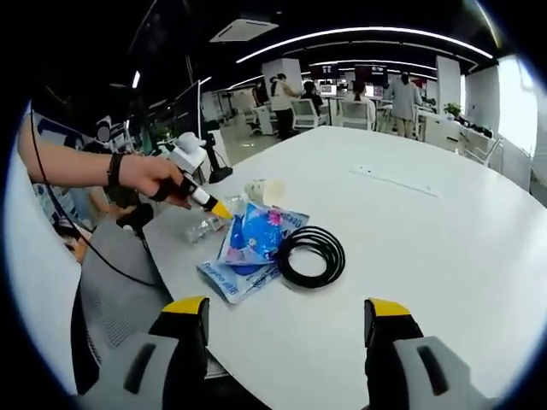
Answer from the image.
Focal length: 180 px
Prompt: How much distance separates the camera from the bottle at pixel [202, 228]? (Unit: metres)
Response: I'd estimate 0.417 metres.

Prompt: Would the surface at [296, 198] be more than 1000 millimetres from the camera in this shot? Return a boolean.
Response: false

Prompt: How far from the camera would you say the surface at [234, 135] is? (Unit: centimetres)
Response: Approximately 443.8 centimetres.

